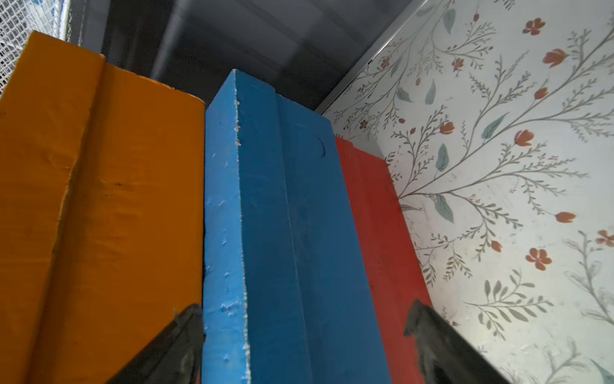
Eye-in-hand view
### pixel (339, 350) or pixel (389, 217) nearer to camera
Pixel (339, 350).

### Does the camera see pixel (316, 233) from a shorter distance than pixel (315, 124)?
Yes.

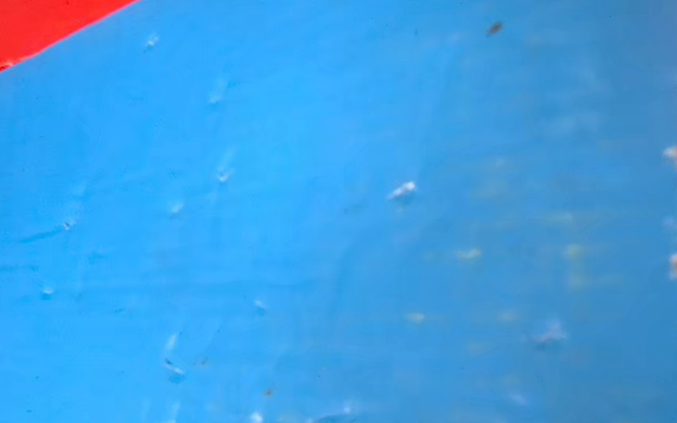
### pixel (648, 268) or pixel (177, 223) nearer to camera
Pixel (648, 268).

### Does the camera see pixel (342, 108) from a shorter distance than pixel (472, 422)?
No.

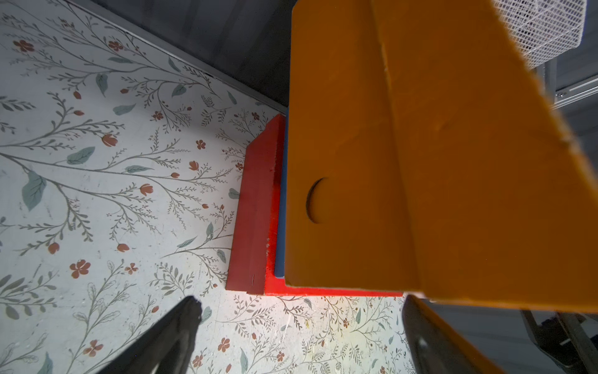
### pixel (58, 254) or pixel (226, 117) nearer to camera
Pixel (58, 254).

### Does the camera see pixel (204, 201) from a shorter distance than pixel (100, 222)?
No.

